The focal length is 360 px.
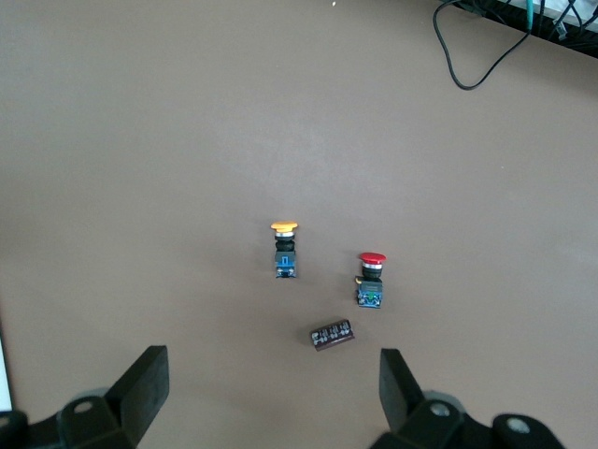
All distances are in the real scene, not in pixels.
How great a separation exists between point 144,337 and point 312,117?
430 millimetres

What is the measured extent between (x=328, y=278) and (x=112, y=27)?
1.641 feet

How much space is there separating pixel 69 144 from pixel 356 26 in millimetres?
471

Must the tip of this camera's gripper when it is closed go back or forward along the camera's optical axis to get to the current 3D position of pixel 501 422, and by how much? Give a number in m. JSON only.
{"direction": "back", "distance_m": 0.065}

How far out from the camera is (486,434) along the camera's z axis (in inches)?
3.93

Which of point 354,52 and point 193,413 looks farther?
point 193,413

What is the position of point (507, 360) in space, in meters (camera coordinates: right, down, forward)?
(0.323, 0.211, 0.561)

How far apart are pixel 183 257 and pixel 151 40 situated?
33.1 cm

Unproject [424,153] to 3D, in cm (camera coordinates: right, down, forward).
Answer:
(18.6, -10.8, 54.3)

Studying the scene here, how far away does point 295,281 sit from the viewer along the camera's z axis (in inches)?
21.98

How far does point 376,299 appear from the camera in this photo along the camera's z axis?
52.7 centimetres

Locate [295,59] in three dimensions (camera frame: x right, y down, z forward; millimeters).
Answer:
(-8, -248, 537)

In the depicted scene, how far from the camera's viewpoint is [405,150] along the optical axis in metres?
0.543

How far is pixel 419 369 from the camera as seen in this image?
0.563 m

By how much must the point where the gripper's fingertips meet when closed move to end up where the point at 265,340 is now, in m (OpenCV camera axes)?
(-0.045, 0.120, 0.401)

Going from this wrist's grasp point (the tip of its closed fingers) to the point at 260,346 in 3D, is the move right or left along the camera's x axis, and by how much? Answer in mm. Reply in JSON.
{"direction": "left", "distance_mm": 54}

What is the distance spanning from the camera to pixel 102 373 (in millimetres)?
572

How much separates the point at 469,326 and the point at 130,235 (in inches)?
21.46

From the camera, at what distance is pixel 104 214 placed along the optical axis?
1.826 feet

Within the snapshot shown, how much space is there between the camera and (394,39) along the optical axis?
0.534m

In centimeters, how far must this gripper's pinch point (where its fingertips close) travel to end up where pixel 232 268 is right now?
40.6

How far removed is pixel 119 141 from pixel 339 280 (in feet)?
1.308

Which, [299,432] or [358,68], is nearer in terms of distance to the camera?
[358,68]

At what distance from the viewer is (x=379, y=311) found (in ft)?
1.834
